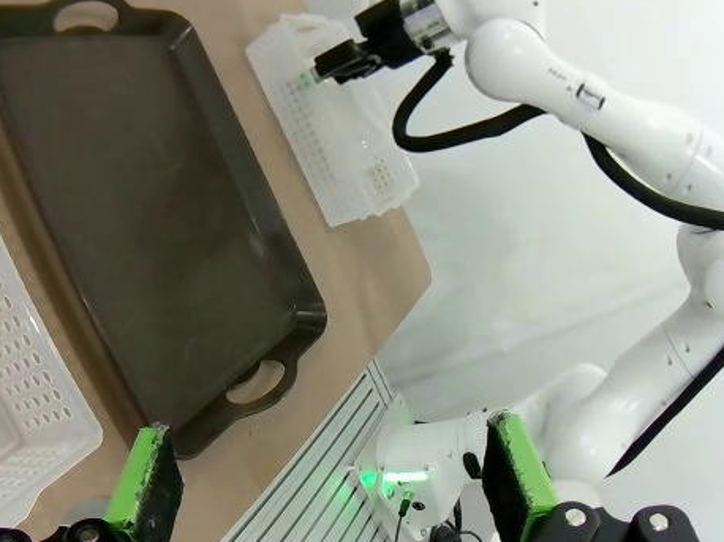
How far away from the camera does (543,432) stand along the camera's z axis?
843mm

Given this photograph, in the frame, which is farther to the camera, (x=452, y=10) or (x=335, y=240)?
(x=335, y=240)

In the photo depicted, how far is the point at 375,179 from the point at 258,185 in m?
0.36

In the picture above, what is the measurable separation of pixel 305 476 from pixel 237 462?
1.080 ft

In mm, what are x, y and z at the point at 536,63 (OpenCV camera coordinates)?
(199, -230, 597)

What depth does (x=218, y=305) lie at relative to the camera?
52.0 cm

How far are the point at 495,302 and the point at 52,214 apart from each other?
58.78 inches

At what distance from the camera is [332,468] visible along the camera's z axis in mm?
849

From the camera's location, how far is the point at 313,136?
2.360 feet

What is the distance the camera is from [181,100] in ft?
1.85

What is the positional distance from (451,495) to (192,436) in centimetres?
62.5

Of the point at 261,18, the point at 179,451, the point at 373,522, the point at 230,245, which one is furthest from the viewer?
the point at 373,522

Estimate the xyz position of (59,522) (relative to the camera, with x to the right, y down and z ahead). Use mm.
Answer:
(-196, 167, 316)

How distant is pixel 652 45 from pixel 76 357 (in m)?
1.52

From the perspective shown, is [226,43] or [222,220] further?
[226,43]

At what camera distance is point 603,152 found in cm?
62.3

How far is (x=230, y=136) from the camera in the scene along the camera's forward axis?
1.942 feet

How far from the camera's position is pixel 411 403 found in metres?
1.95

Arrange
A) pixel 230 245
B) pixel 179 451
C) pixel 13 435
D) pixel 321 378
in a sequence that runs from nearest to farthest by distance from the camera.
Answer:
pixel 13 435 < pixel 179 451 < pixel 230 245 < pixel 321 378

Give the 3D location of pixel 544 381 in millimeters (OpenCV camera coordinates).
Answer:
(585, 350, 1750)

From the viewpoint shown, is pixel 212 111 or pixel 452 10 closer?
pixel 212 111

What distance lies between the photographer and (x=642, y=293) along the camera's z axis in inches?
61.23

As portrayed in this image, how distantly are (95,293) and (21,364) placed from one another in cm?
11.7
